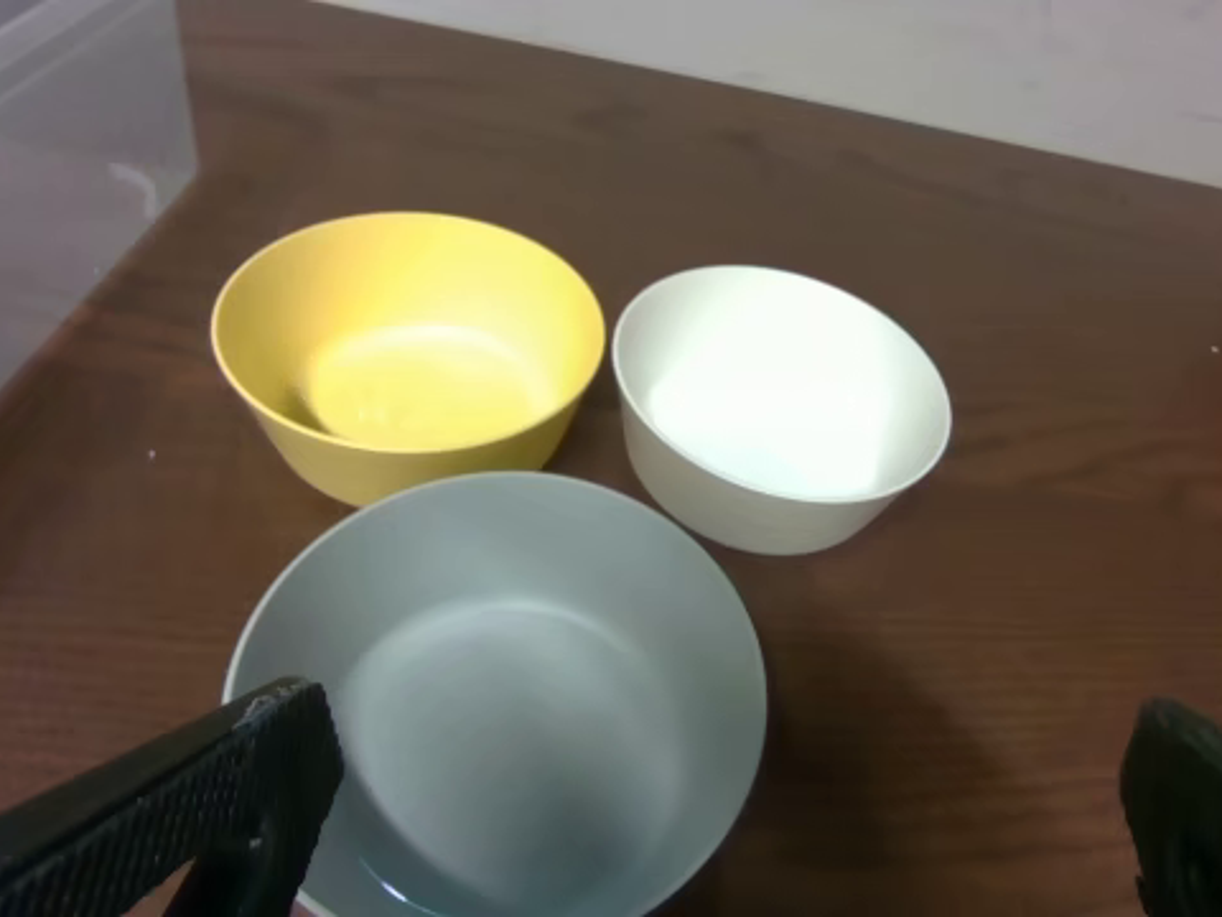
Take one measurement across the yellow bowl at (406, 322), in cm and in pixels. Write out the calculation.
Actual size ≈ 11.7 cm
Opposite edges: (232, 386), (598, 310)
Apparent size = √((598 − 232)² + (386 − 310)²) = 374 px
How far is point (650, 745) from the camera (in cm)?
23.0
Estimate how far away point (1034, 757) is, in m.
0.252
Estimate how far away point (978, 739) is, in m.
0.252
